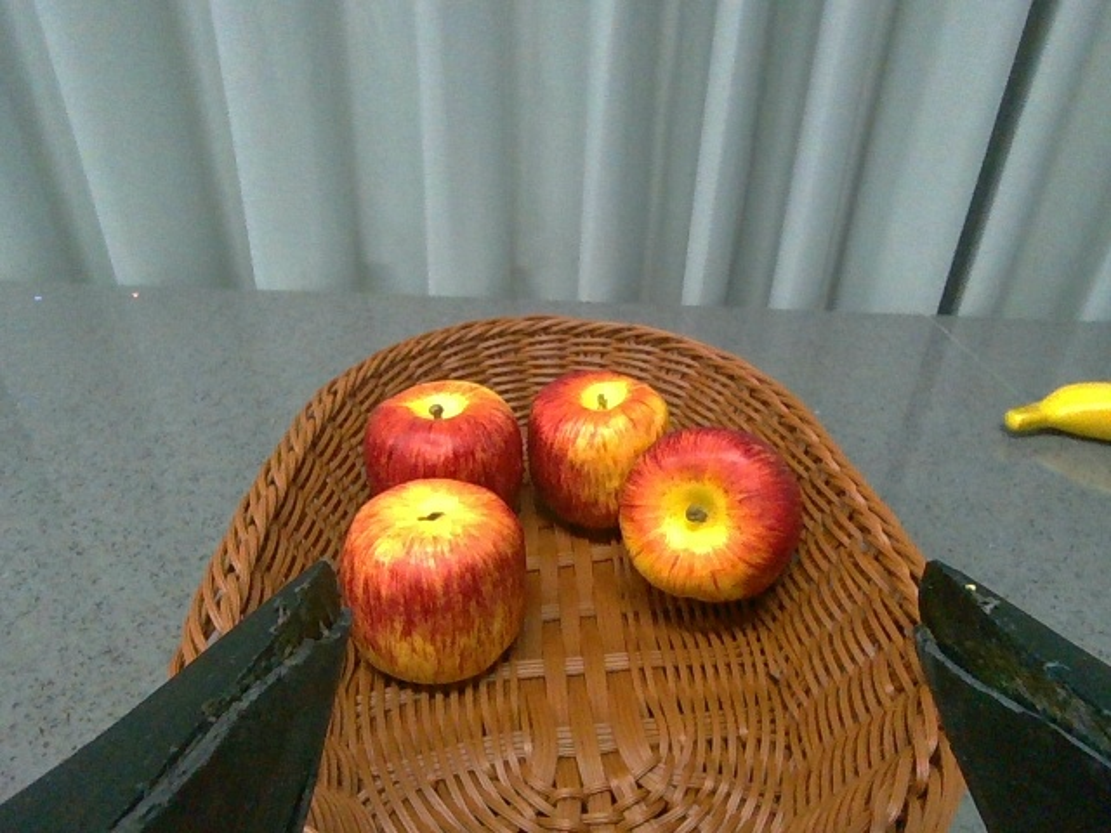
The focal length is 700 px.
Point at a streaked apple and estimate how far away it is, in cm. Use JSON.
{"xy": [712, 502], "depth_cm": 25.9}
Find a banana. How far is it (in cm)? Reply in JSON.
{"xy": [1078, 408], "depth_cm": 44.4}
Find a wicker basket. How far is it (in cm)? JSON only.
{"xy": [646, 710], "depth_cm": 25.1}
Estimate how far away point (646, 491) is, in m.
0.27
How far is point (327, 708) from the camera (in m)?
0.09
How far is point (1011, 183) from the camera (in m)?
0.60
